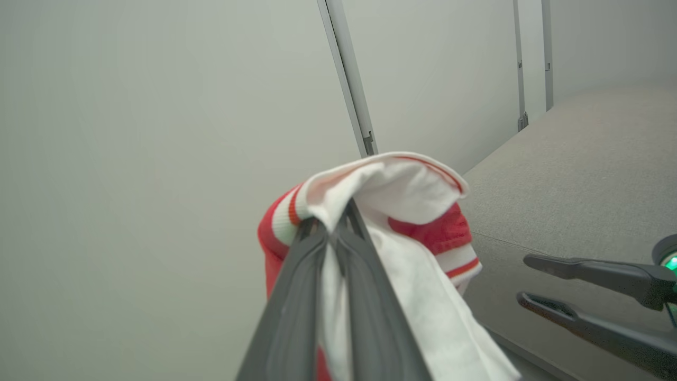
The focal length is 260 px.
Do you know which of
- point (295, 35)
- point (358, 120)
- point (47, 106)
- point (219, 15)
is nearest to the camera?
point (47, 106)

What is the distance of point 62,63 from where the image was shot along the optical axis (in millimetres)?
389

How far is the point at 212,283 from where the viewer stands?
1.879 feet

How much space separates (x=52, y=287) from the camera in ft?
1.351

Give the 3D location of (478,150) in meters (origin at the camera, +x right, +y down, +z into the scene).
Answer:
(0.660, -0.151, 1.197)

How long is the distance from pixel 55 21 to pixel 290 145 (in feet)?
1.486

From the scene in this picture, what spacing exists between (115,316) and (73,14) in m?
0.533

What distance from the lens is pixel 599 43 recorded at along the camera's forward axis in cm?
95.9

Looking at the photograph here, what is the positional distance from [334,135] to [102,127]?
48.7cm

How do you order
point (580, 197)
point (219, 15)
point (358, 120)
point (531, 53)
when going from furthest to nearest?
point (531, 53) > point (358, 120) > point (219, 15) > point (580, 197)

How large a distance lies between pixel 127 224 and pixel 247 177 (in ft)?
0.781

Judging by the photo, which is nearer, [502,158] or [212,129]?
[212,129]

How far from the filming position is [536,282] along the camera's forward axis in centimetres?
40.4

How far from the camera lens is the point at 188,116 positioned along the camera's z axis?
50.6 centimetres

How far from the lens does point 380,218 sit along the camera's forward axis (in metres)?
0.104

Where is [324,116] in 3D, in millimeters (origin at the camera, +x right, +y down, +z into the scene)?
(-33, -175, 689)

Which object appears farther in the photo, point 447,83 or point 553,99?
point 553,99

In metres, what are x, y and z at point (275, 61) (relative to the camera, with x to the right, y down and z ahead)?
(-0.140, -0.280, 0.594)

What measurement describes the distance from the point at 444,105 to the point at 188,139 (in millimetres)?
887

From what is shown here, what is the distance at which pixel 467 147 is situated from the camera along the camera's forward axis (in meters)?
1.139

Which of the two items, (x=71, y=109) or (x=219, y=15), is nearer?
(x=71, y=109)

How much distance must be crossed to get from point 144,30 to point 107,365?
24.98 inches

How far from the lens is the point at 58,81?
0.390 meters
